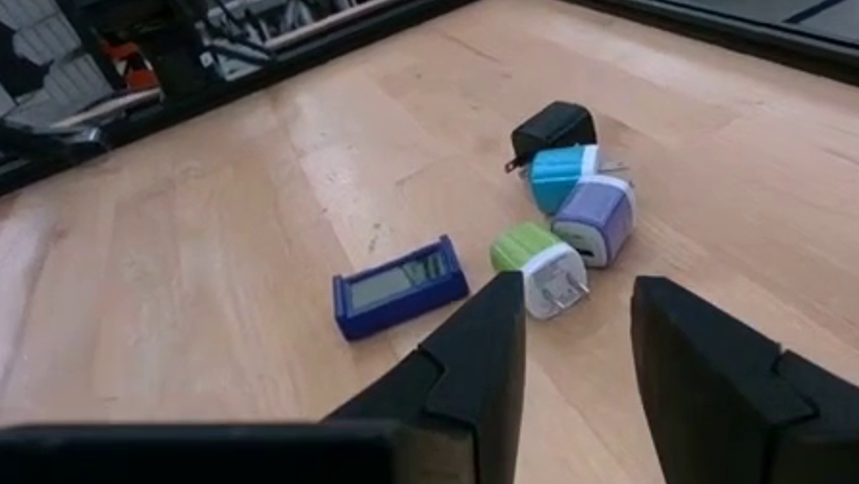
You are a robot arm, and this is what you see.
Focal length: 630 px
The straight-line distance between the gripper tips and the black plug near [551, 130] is 24.5 cm.
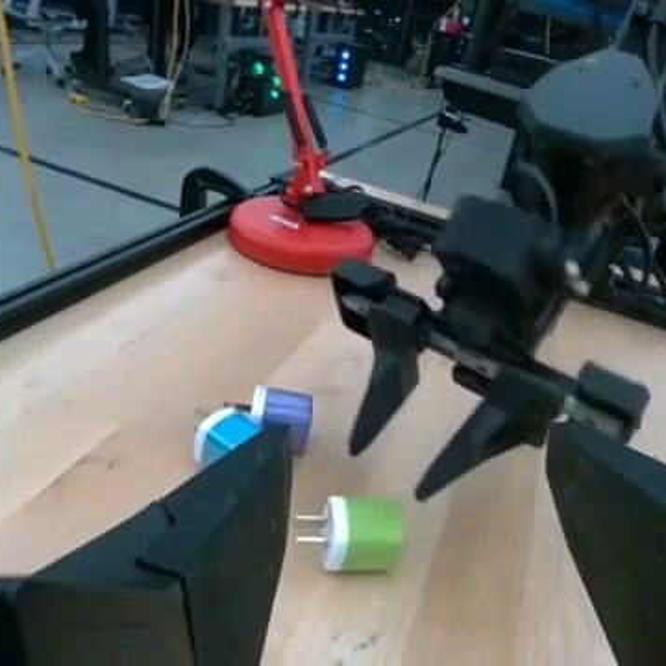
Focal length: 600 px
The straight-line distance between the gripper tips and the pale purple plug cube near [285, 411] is 23.5 cm.
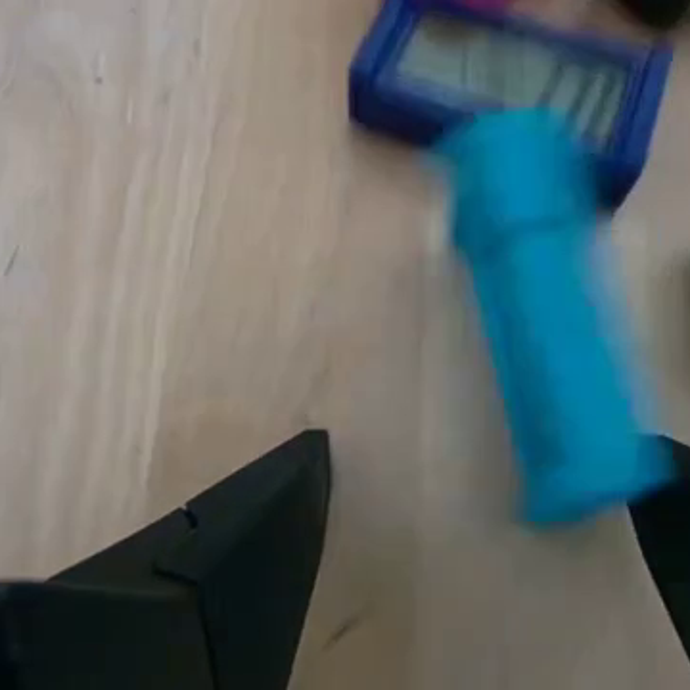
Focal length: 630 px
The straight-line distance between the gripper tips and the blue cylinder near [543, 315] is 2.9 cm.
